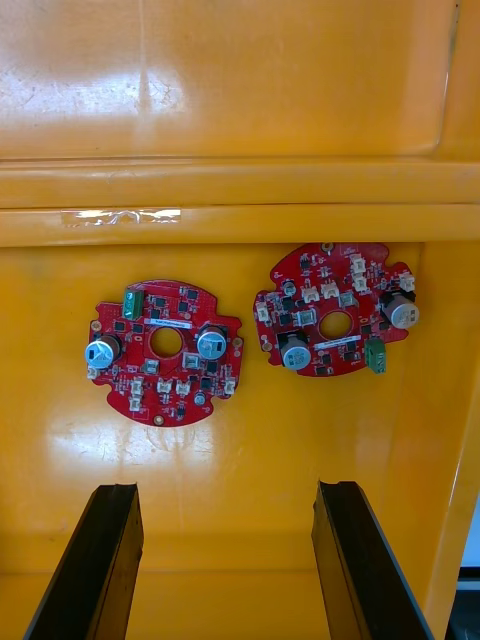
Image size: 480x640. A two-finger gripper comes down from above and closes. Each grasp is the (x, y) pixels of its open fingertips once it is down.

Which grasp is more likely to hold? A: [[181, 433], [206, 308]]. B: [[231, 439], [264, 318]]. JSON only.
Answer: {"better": "A", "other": "slips"}

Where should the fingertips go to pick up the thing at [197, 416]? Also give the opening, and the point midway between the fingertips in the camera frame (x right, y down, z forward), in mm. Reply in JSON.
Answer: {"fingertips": [[195, 433], [223, 308]], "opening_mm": 89, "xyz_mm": [-13, 40, 245]}

